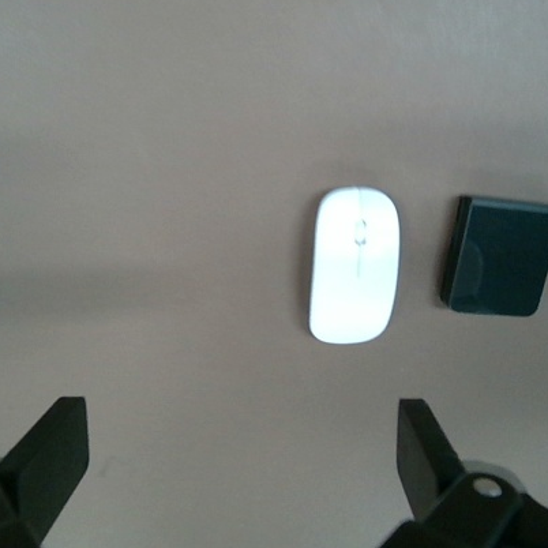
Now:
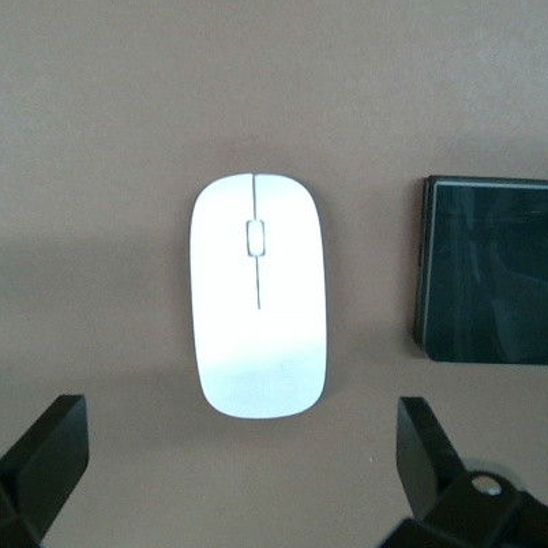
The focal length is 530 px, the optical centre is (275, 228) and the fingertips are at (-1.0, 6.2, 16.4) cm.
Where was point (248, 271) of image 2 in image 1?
[354, 254]
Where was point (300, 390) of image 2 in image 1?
[373, 327]
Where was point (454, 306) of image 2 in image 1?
[470, 280]
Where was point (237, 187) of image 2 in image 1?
[351, 199]
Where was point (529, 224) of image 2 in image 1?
[522, 233]
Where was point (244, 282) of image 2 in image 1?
[350, 261]
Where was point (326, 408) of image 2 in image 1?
[379, 337]
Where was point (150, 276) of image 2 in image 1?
[277, 247]
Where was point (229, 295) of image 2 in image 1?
[340, 268]
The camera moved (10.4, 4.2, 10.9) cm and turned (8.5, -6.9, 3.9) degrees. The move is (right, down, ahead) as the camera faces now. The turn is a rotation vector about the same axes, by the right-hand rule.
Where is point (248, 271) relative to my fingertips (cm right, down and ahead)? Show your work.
Match in image 1: (354, 254)
Lens distortion: small
Corrected for the turn = (354, 254) rotated by (-8.5, 6.9, -3.9) degrees = (427, 328)
Shift in x = 427 - 248 = 179 px
Pixels from centre = 427 - 275 = 152 px
Depth = (focal length × move right - pixels from centre × move ahead) / shift = (530 × 10.4 - 152 × 10.9) / 179 = (5512 - 1656.8) / 179 = 3855.2 / 179 = 21.5 cm
Right of the camera = (x - centre x) × depth / focal length = (248 - 275) × 21.5 / 530 = -1.1 cm
Down from the camera = (y - centre y) × depth / focal length = (271 - 228) × 21.5 / 530 = 1.7 cm
From the fingertips = (right, down, depth) - fingertips = (-1.1, 1.7, 21.5) - (-1.0, 6.2, 16.4) = (-0.1, -4.5, 5.1) cm
Between the fingers? no
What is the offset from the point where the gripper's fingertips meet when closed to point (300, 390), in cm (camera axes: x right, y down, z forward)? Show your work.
Match in image 1: (373, 327)
Lens distortion: small
Corrected for the turn = (373, 327) rotated by (-8.5, 6.9, -3.9) degrees = (456, 406)
Shift in x = 456 - 300 = 156 px
Pixels from centre = 456 - 275 = 181 px
Depth = (focal length × move right - pixels from centre × move ahead) / shift = (530 × 10.4 - 181 × 10.9) / 156 = (5512 - 1972.9) / 156 = 3539.1 / 156 = 22.7 cm
Right of the camera = (x - centre x) × depth / focal length = (300 - 275) × 22.7 / 530 = 1.1 cm
Down from the camera = (y - centre y) × depth / focal length = (390 - 228) × 22.7 / 530 = 6.9 cm
From the fingertips = (right, down, depth) - fingertips = (1.1, 6.9, 22.7) - (-1.0, 6.2, 16.4) = (2.1, 0.7, 6.3) cm
Between the fingers? no
